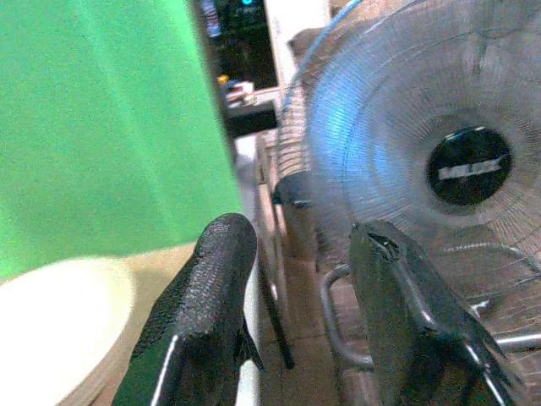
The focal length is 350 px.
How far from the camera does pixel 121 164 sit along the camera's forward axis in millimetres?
321

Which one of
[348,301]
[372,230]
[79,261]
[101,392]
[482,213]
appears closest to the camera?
[372,230]

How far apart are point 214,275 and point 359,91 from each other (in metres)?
0.34

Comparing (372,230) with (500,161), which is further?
(500,161)

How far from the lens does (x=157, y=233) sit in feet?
1.20

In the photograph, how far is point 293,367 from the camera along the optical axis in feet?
2.97

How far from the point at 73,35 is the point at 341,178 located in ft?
0.96

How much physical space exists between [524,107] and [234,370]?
386 mm

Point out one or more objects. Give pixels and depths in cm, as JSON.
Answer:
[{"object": "white bowl", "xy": [60, 326], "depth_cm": 28.1}]

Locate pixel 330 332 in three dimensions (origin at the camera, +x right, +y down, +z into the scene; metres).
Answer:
(0.097, 0.218, 0.573)

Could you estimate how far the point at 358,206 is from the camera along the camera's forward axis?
40.9 centimetres

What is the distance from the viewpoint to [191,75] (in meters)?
0.28

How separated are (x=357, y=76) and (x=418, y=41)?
66 mm

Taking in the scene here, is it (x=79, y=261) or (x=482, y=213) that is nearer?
(x=79, y=261)

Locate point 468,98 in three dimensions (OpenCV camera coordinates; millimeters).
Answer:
(195, -103, 339)

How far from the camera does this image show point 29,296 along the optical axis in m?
0.28

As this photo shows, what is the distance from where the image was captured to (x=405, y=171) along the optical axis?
375mm

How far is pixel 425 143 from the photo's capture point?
1.177ft
